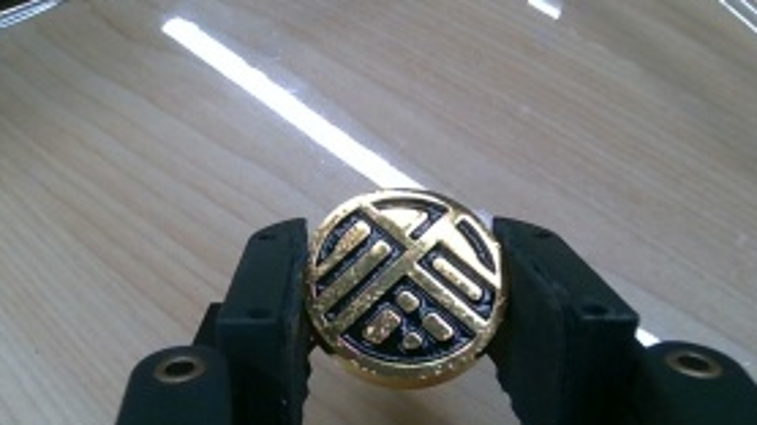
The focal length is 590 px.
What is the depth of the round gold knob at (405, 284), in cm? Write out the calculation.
True span ≈ 3.0 cm
Endpoints: (405, 192), (405, 385)
Apparent span = 385 − 192 = 193 px
Depth = focal length × true span ÷ apparent span = 590 × 3.0 ÷ 193 = 9.2 cm
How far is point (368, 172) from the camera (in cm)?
15.9
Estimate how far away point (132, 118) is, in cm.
17.0
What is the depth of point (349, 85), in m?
0.174
